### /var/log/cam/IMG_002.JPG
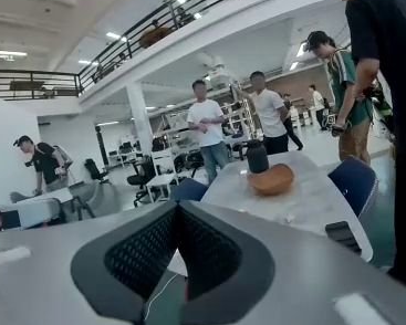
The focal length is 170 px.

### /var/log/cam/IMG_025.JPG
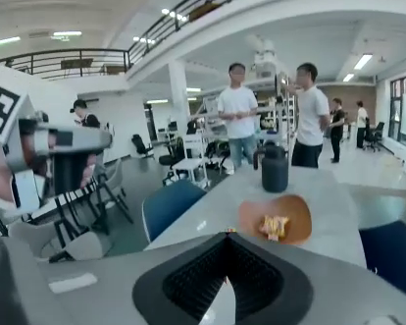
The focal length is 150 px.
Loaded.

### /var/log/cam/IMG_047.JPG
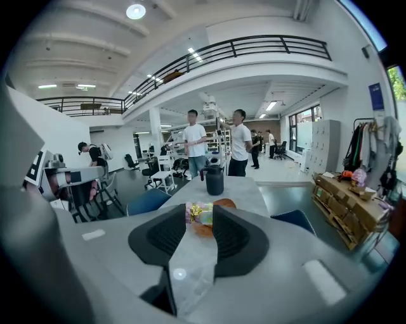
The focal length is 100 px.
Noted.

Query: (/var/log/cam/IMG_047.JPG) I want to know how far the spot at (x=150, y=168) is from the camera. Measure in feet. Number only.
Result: 8.2
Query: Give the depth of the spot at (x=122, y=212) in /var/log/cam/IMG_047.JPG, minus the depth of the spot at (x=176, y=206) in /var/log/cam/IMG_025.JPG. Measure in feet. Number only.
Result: 2.0
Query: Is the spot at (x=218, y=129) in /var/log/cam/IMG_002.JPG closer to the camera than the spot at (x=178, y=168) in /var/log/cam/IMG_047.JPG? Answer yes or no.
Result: yes
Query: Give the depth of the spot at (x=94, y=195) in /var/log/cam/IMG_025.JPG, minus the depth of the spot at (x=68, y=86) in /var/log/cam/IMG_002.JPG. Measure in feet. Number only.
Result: -7.9
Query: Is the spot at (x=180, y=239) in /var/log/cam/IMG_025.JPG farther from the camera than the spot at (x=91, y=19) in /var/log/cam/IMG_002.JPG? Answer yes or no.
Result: no
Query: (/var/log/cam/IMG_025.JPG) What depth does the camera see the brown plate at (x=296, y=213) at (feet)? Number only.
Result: 1.4
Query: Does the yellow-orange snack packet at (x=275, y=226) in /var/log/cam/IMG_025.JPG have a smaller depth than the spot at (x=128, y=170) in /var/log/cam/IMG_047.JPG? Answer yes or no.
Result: yes
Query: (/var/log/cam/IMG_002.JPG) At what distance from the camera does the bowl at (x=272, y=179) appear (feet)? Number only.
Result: 3.0
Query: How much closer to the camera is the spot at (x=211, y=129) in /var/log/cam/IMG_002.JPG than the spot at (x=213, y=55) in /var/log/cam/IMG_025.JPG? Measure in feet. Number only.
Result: 3.3
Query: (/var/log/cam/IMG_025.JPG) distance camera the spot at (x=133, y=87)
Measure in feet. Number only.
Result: 14.7
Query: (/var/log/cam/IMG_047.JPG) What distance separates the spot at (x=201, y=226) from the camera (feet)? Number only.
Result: 1.3
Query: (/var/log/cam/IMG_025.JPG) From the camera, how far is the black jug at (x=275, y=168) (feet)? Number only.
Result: 2.1
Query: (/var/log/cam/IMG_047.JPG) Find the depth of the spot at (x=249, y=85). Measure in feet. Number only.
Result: 7.0
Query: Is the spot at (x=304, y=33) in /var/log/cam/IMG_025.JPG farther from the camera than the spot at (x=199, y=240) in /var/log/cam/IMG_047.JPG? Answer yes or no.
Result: yes
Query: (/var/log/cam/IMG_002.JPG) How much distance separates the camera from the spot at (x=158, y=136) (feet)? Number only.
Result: 10.7
